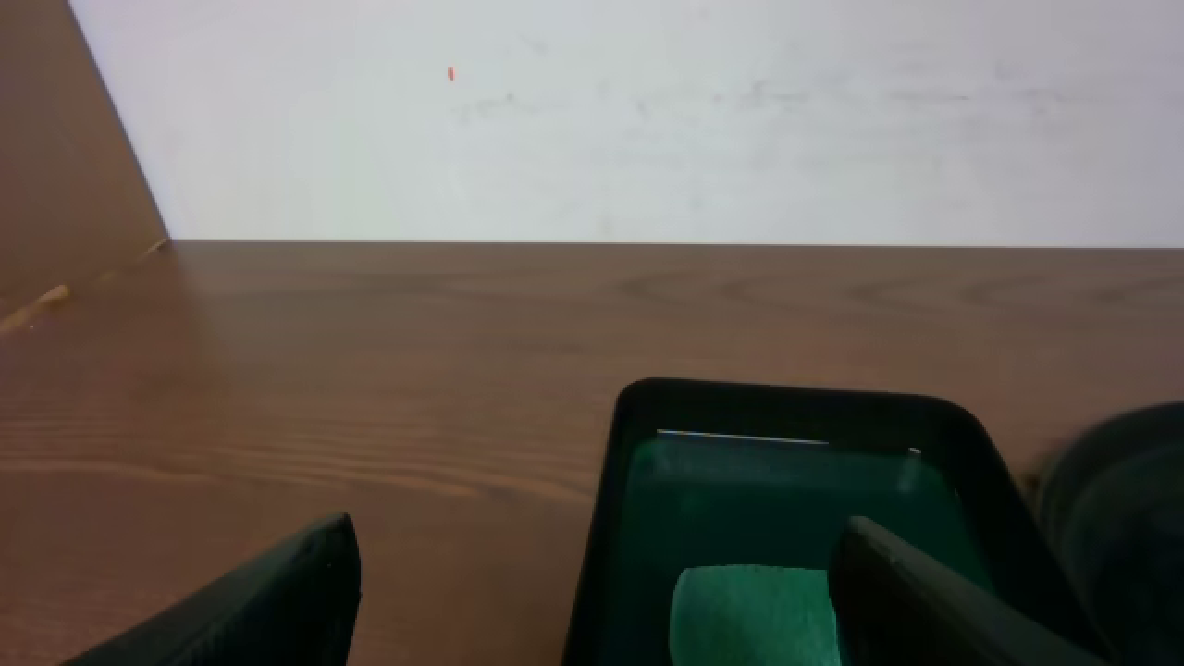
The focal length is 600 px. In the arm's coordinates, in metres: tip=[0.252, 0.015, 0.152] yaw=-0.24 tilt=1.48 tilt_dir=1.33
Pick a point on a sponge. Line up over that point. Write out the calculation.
Sponge: at (750, 611)
Spot straight below the gripper: below the picture
Gap right in the picture ~ 0.055 m
Gap up in the picture ~ 0.074 m
Picture right, in the arm's axes = (cos(yaw), sin(yaw)) = (cos(-0.24), sin(-0.24)) = (0.971, -0.238)
Picture up, in the arm's axes = (-sin(yaw), cos(yaw)) = (0.238, 0.971)
Move = gap right * picture right + gap up * picture up = 0.055 * (0.971, -0.238) + 0.074 * (0.238, 0.971) = (0.071, 0.059) m
Target = tip + move = (0.252, 0.015) + (0.071, 0.059) = (0.323, 0.074) m
Distance to move = sqrt(0.071**2 + 0.059**2) = 0.092 m
Lined up before the move (within 0.02 m)? 0.092 >= 0.02, so no
